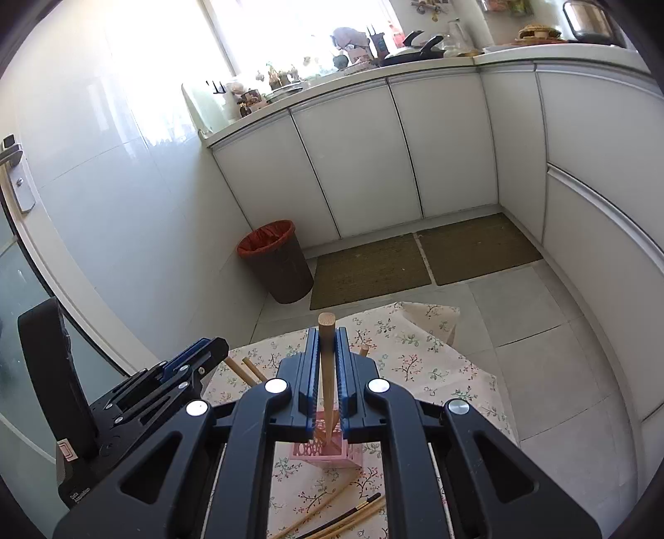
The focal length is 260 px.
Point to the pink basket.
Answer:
(322,452)

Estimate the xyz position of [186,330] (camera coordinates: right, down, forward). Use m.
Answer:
(-0.439, 0.177, 0.698)

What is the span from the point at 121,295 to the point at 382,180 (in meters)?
1.020

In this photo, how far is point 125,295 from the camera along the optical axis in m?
0.508

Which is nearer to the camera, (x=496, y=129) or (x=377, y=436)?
(x=377, y=436)

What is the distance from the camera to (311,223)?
46.13 inches

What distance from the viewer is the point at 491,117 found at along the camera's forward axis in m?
0.743

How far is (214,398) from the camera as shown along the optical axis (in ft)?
1.651

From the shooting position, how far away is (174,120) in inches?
29.04

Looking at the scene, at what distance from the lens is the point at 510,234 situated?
92.3cm

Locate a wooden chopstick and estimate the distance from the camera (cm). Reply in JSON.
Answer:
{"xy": [327, 332], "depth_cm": 11.9}

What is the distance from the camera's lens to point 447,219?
1.111 meters

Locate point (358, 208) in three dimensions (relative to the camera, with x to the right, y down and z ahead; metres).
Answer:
(0.137, -0.292, 1.108)

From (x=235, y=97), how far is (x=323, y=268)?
117.6 cm

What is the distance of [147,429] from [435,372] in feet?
1.401

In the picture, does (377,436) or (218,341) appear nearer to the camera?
(377,436)

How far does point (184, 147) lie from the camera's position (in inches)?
31.25

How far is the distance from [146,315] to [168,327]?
84mm

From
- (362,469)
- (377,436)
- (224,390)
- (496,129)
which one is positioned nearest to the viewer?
(377,436)
